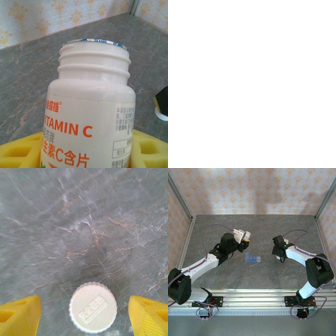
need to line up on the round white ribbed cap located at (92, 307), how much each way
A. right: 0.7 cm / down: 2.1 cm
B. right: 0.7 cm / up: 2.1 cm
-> A
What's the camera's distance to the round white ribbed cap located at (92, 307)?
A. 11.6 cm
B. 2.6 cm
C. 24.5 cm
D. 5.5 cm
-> A
